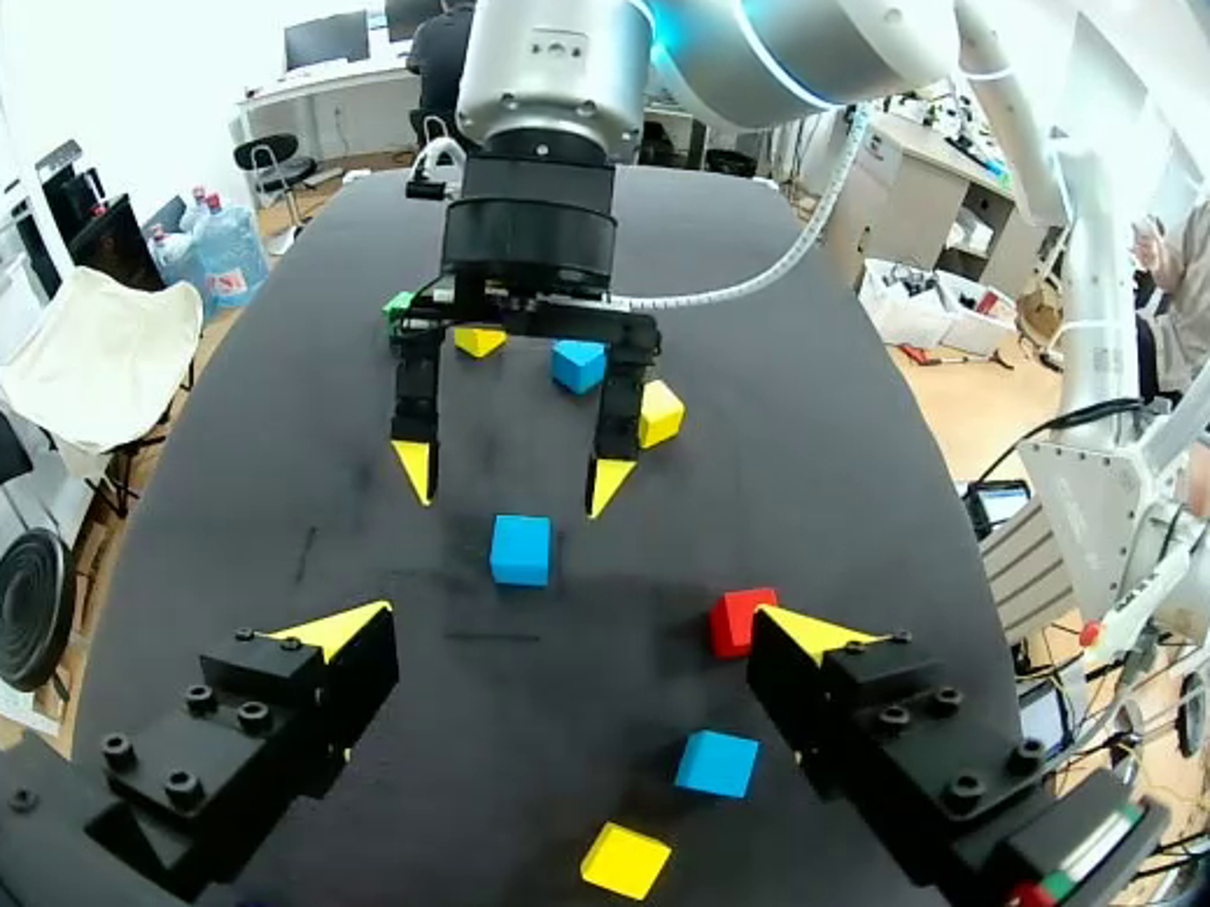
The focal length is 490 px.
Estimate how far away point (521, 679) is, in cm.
24.0
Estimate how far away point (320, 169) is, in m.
2.588
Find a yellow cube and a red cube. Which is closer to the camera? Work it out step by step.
Yellow cube: at (665, 411), depth: about 32.3 cm
Red cube: at (730, 621), depth: about 23.3 cm
Depths: 23.3 < 32.3
Answer: red cube
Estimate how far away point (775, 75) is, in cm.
16.3
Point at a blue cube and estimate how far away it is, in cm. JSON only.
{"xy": [716, 765], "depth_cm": 18.6}
